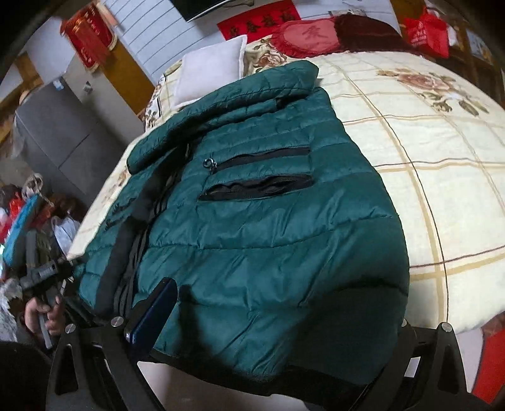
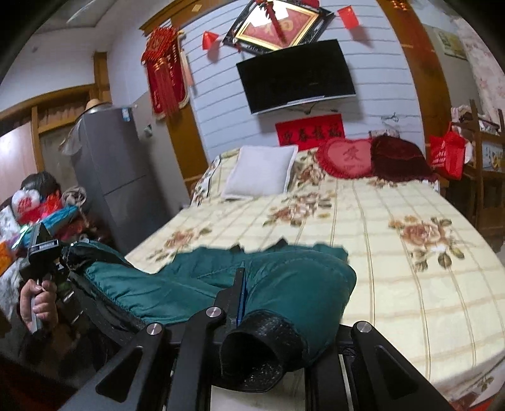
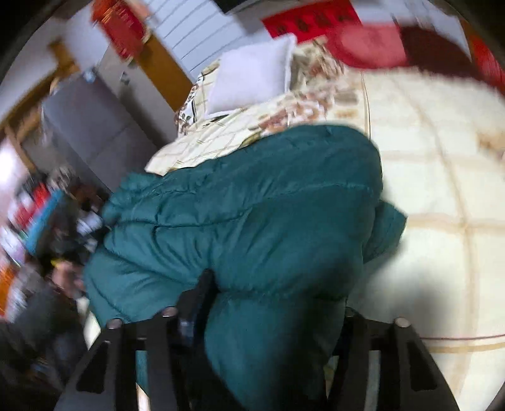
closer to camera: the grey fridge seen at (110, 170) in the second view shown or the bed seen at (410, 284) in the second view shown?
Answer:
the bed
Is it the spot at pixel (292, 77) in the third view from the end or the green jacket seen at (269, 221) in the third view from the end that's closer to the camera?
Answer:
the green jacket seen at (269, 221) in the third view from the end
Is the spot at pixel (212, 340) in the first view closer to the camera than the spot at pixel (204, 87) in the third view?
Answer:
yep
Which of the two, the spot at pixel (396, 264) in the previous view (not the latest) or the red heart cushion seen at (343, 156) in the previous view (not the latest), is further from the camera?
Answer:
the red heart cushion seen at (343, 156) in the previous view (not the latest)
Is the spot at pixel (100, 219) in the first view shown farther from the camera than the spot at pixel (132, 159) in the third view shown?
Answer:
nope
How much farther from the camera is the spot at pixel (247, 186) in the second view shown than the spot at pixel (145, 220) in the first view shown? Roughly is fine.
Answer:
93cm
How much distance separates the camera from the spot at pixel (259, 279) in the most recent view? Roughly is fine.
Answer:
9cm
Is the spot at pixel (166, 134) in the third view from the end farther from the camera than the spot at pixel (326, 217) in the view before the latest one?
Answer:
nope
